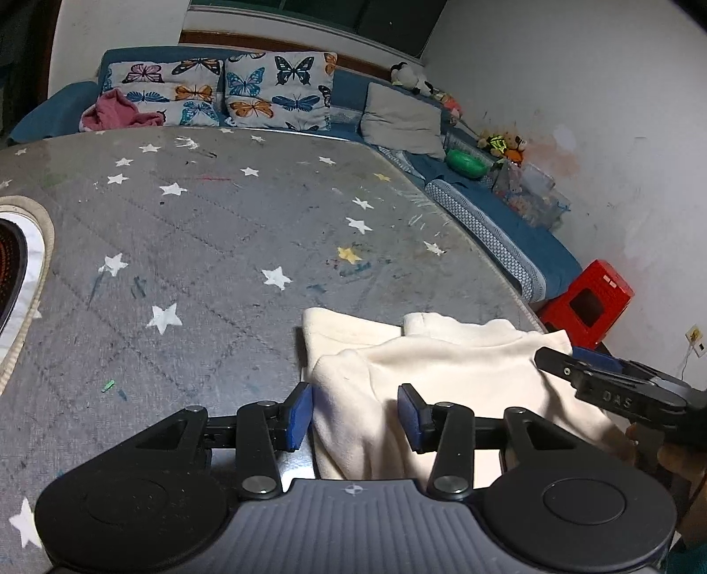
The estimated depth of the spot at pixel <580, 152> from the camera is five feet.
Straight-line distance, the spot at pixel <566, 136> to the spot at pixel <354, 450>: seven feet.
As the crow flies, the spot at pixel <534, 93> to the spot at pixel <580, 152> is two feet.
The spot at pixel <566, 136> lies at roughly five feet from the camera.
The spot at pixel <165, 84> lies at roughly three feet from the camera.
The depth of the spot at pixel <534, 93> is five feet.
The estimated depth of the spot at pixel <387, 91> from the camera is six feet.
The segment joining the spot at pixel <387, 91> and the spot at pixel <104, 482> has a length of seven feet.
